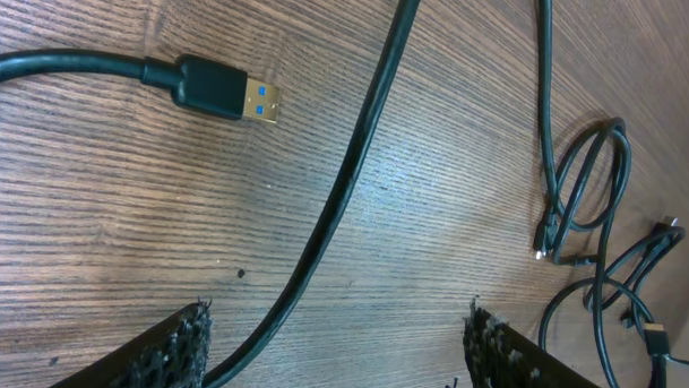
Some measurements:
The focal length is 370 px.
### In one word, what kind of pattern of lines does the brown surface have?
Woodgrain

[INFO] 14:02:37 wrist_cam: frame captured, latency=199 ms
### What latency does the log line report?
The log line reports a latency of 199 ms.

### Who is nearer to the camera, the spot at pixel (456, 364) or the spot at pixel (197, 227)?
spot at pixel (197, 227)

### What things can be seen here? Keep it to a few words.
Black cables, plugs, brown surface, gripper fingers

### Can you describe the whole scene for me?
The camera looks down at a brown surface with dark cables lying across it. Some of the cabling is looped on the right, and a plug points inward from the left. The tips of two dark gripper fingers show at the bottom edge.

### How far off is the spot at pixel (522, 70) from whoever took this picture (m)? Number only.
0.193

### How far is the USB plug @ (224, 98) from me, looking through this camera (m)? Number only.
0.108

